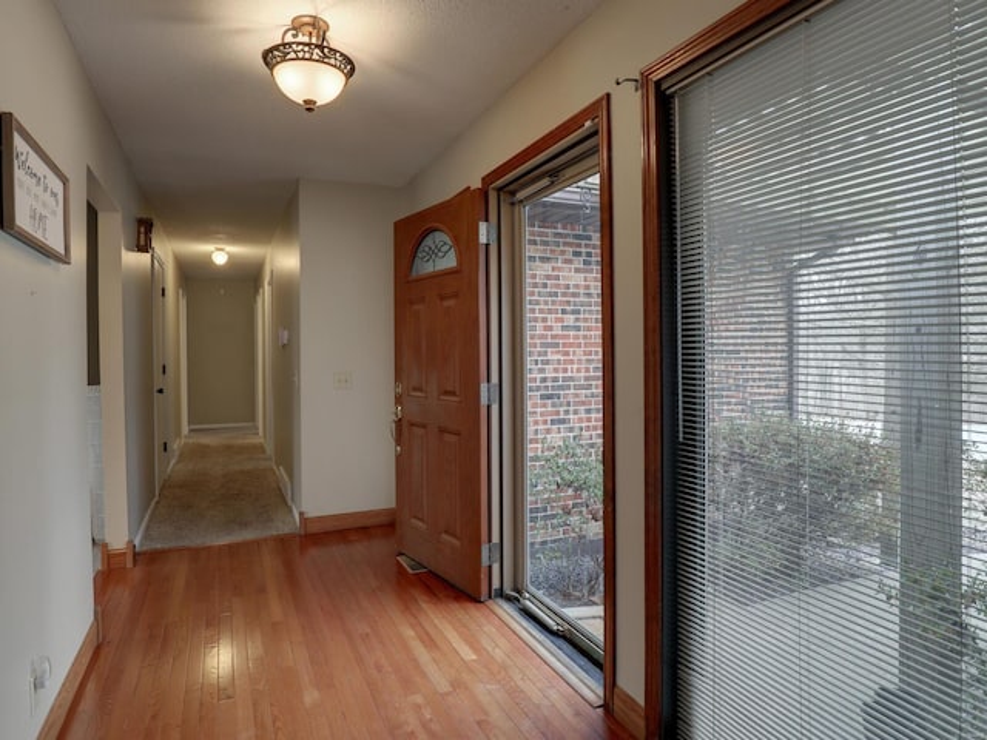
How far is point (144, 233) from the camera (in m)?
4.03
